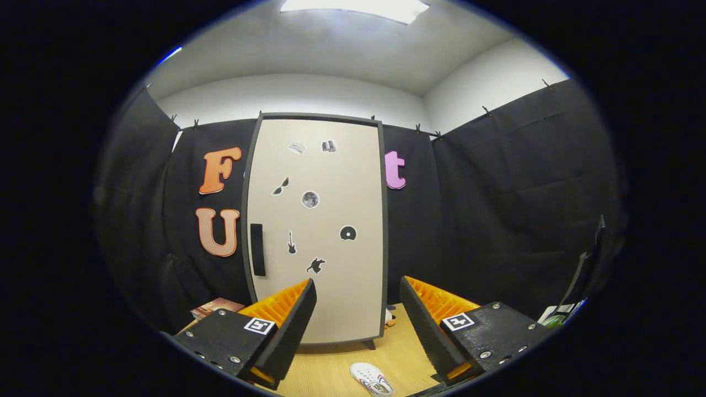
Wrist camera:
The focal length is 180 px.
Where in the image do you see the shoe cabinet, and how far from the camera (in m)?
317,231, 0.411m
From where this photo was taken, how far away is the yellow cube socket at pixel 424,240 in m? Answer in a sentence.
I can't spot any yellow cube socket.
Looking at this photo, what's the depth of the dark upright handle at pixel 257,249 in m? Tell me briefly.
Estimated at 0.336m.
